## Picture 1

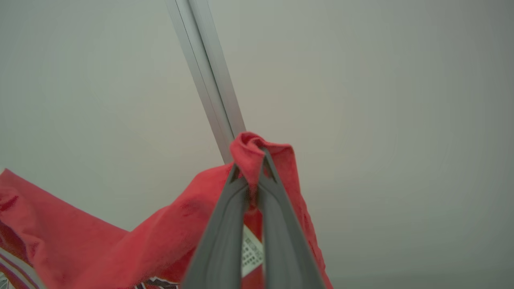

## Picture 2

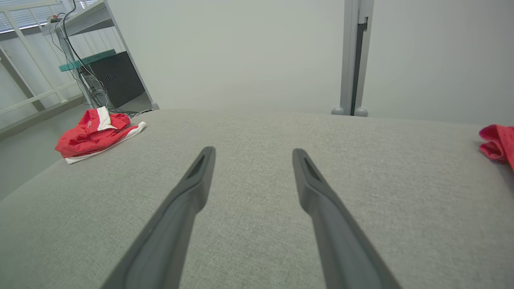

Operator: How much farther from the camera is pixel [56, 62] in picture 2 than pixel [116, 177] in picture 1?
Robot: 193.2 cm
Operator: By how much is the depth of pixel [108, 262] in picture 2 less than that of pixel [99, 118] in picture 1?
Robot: 22.1 cm
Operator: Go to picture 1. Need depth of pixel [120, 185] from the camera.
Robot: 49.0 cm
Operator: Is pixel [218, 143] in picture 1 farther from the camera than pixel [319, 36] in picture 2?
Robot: no
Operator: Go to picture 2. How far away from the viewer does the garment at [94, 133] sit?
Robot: 46.0 cm
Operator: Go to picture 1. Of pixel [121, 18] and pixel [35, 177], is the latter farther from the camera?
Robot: yes
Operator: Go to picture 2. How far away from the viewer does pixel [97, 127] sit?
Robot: 47.2 cm
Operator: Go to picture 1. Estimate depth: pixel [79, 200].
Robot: 53.8 cm
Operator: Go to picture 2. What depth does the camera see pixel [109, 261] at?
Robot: 21.2 cm
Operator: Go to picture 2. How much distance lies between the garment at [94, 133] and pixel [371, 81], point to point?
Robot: 75.7 cm
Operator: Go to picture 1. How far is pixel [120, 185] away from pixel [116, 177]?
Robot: 2.3 cm
